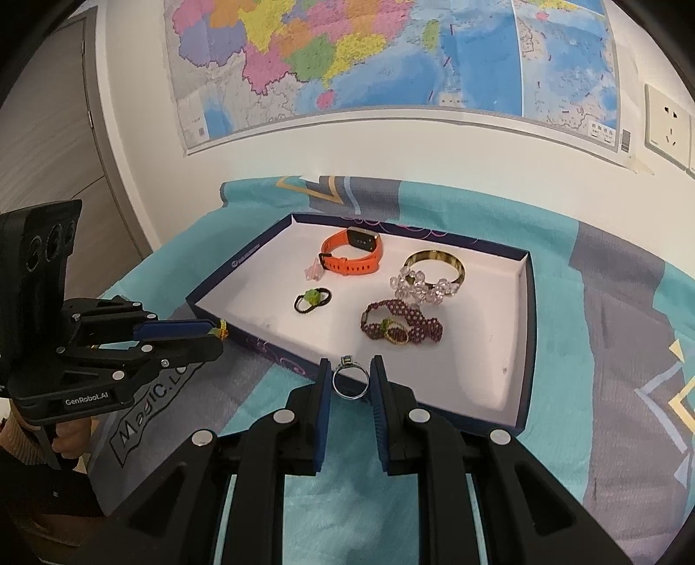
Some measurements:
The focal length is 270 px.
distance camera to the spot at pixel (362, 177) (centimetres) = 37.5
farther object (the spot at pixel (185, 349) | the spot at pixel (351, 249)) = spot at pixel (351, 249)
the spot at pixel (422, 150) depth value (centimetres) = 30.9
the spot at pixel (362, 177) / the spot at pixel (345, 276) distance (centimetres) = 19.6
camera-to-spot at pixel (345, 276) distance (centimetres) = 27.0
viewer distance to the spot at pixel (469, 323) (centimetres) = 20.5
